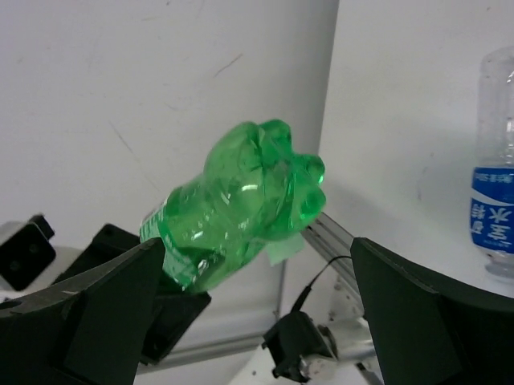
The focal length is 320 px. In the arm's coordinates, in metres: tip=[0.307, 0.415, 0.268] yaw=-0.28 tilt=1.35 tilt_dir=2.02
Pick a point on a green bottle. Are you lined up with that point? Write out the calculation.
Green bottle: pixel (242, 196)
Where the gripper would land if it went straight down: (285, 242)
Offset right in the picture ≈ -0.004 m
Offset up in the picture ≈ 0.023 m
Picture right, in the arm's axes = (cos(yaw), sin(yaw)) = (cos(-0.28), sin(-0.28)) = (0.961, -0.276)
Picture up, in the arm's axes = (-sin(yaw), cos(yaw)) = (0.276, 0.961)
Move = offset right × picture right + offset up × picture up = -0.004 × (0.961, -0.276) + 0.023 × (0.276, 0.961) = (0.003, 0.023) m
New position = tip + move = (0.307, 0.415) + (0.003, 0.023) = (0.310, 0.438) m
Length of the move = √(0.003² + 0.023²) = 0.023 m
Lined up (within 0.02 m)? 0.023 ≥ 0.02, so no
